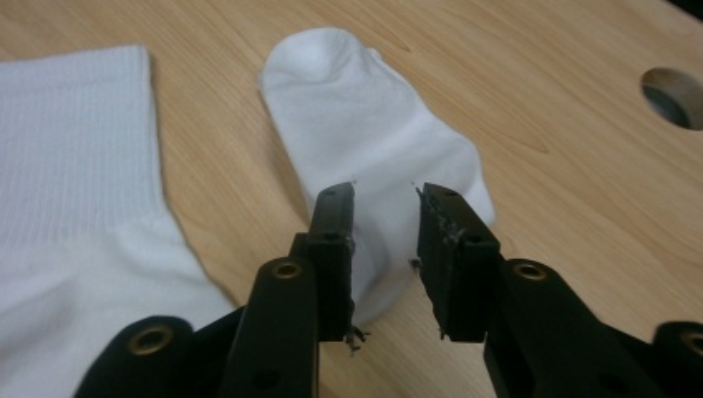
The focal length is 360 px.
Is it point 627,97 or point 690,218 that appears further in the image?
point 627,97

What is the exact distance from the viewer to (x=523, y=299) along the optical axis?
6.3 centimetres

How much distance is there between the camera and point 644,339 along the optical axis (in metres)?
0.16

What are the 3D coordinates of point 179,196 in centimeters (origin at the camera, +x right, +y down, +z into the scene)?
(-7.7, -0.1, 16.3)

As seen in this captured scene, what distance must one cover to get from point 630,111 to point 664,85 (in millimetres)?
56

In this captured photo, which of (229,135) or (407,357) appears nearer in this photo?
(407,357)

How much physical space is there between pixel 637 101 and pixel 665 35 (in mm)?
75

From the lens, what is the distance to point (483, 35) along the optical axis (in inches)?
9.00

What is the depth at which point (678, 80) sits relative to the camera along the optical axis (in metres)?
0.24

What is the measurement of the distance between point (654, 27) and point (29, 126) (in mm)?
383

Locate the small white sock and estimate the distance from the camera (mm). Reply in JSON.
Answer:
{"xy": [365, 131], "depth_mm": 159}

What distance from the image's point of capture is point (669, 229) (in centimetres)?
18.6

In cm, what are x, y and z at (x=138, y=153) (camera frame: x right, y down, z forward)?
(-9.8, -2.1, 16.6)

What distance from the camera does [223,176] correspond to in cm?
16.9

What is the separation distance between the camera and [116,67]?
0.18 meters

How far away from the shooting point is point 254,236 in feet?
0.52

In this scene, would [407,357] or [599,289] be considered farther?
[599,289]

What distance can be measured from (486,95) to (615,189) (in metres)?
0.09
